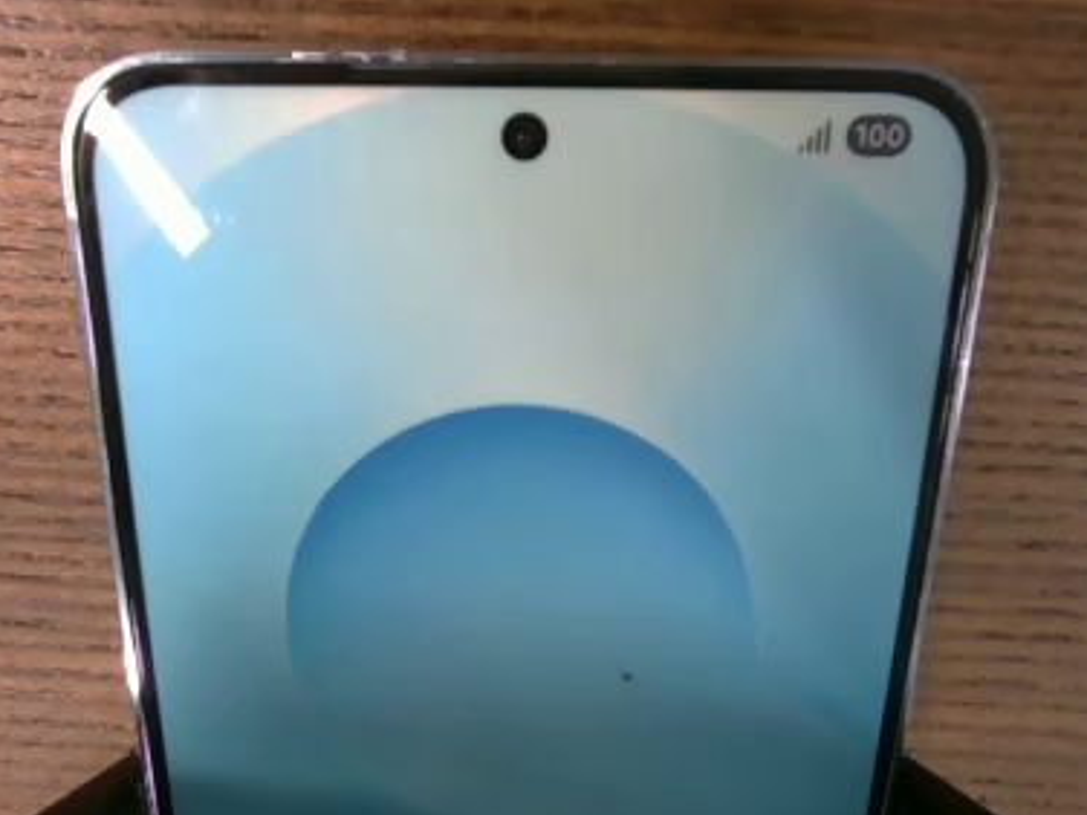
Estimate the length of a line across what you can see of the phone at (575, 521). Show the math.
Real size ~ 6.7 cm
Edges: (114, 521), (938, 521)
Apparent size = 938 - 114 = 824 px
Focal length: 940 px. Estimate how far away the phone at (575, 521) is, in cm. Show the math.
Distance from the camera = focal length * real size / apparent size = 940 * 6.7 / 824 = 7.6 cm
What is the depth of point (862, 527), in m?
0.076
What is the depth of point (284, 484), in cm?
7.4
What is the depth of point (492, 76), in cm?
6.6
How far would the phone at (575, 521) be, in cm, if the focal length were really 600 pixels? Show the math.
Distance from the camera = focal length * real size / apparent size = 600 * 6.7 / 824 = 4.9 cm
